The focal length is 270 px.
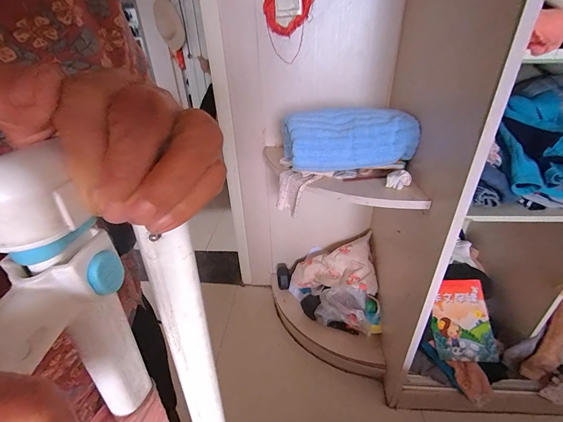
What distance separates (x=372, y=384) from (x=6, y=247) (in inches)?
52.94

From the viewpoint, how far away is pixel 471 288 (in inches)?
43.87

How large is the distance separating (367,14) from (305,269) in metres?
1.033

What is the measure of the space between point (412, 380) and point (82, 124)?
1.283m

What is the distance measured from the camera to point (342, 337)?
117.4cm

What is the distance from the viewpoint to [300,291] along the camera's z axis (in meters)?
1.340

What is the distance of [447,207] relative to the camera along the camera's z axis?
812 millimetres

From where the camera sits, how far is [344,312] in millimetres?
1069

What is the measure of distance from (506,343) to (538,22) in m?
1.085

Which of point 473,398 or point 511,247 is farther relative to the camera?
point 511,247

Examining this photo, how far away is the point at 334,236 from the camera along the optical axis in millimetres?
1344

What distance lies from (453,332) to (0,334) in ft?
4.324

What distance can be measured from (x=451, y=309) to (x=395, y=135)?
30.82 inches

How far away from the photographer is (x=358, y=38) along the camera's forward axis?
2.923ft

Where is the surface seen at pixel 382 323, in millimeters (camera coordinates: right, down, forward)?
(434, 485, 1177)

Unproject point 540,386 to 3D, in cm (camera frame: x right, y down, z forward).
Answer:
(98.2, 66.7, 103.4)

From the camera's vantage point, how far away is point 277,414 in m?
1.129

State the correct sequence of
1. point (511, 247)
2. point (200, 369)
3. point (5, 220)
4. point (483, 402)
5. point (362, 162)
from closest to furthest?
point (5, 220)
point (200, 369)
point (362, 162)
point (483, 402)
point (511, 247)

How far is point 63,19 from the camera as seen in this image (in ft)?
0.504

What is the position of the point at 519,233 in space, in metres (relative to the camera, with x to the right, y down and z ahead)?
(0.955, 0.092, 1.095)

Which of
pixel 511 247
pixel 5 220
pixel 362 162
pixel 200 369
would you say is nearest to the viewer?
pixel 5 220

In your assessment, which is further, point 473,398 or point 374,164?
point 473,398

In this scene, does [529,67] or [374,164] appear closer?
[374,164]
